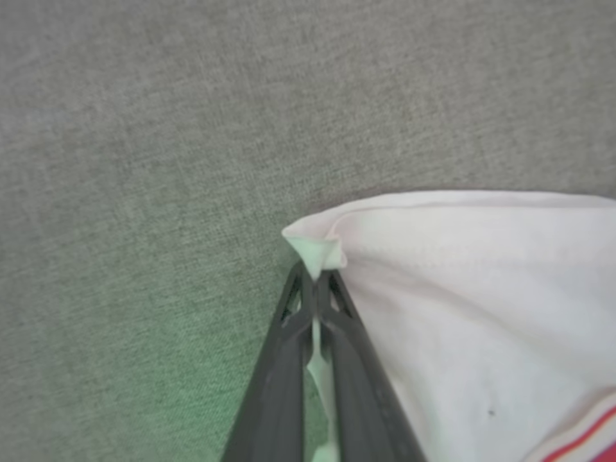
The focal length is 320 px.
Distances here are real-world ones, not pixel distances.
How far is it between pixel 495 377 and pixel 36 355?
0.172 m

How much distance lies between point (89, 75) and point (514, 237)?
163 mm

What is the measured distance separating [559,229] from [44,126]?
191 millimetres

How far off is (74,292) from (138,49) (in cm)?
9.3

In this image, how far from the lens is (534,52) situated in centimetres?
10.9

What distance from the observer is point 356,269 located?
106 mm

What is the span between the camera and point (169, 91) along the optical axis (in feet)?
0.373

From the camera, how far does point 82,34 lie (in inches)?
4.49

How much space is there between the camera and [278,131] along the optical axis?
113mm

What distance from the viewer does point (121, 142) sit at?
0.115m

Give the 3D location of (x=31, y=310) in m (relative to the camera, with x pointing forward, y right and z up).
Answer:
(0.122, -0.106, -0.031)

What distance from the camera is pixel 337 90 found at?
4.38 inches

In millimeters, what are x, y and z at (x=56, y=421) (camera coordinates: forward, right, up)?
(127, -101, -77)

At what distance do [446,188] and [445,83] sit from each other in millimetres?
38

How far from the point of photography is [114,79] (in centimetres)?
11.4

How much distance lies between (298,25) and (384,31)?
0.101 feet

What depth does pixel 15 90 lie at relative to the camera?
116 mm

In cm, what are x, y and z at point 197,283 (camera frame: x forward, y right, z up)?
(11.7, -4.0, -1.9)
